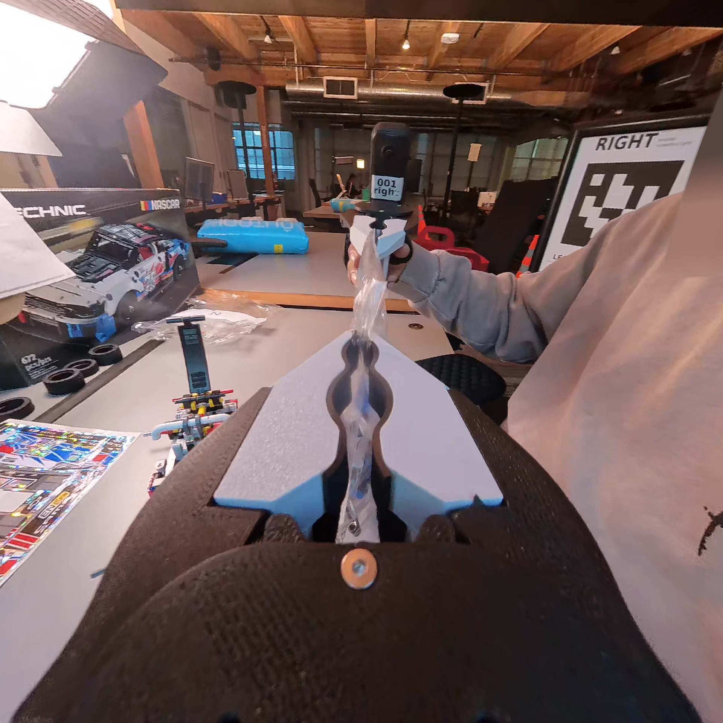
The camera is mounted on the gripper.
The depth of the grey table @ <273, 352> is 58.7 cm.
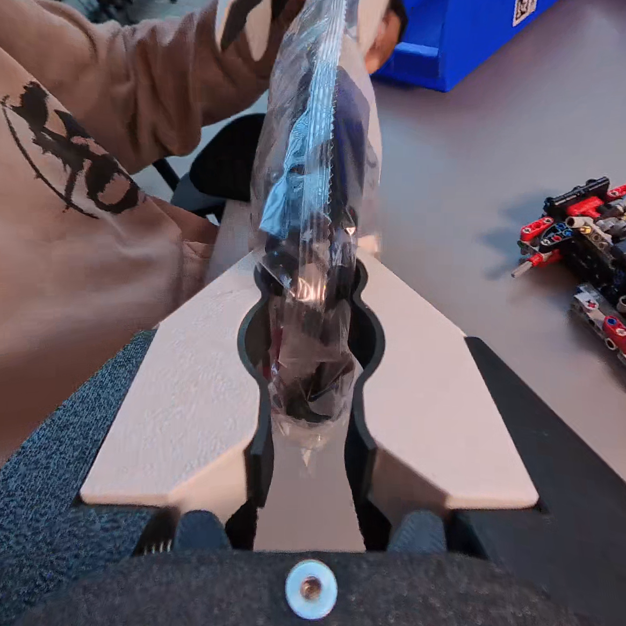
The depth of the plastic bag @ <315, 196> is 10.9 cm.
